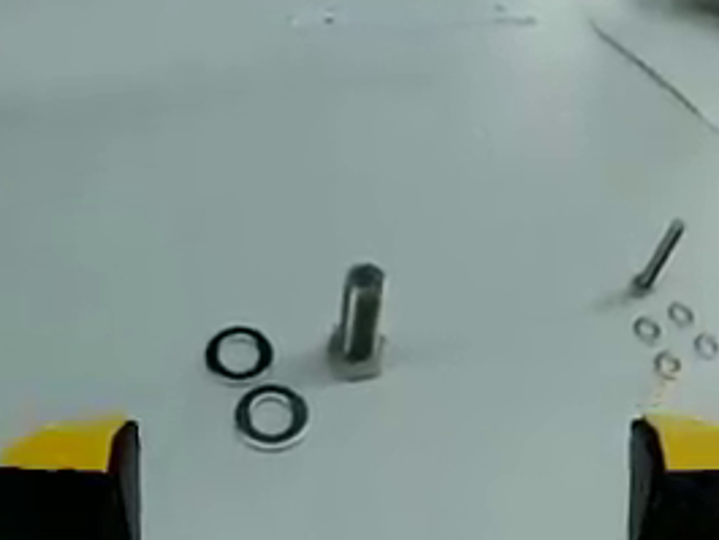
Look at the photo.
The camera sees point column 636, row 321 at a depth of 34 cm.
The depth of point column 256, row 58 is 51 cm.
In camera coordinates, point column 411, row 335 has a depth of 32 cm.
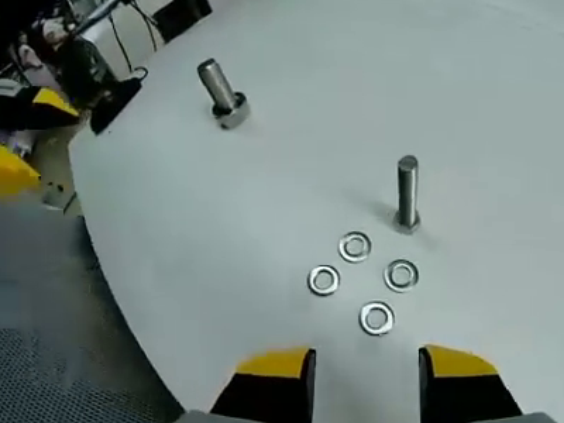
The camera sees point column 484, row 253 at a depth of 14 cm.
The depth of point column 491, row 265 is 14 cm.
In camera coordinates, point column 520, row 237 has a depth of 14 cm.
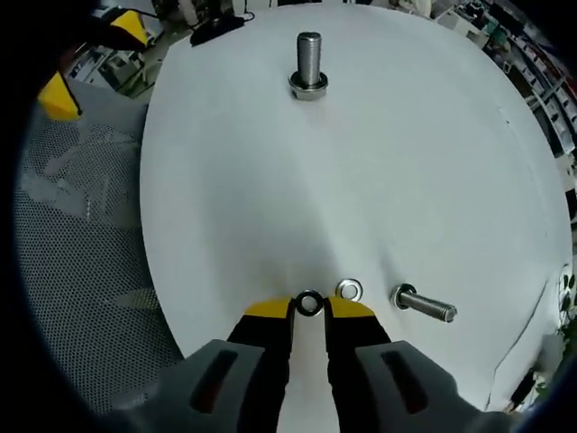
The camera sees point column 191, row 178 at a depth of 15 cm.
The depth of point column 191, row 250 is 13 cm.
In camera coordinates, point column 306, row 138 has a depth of 15 cm.
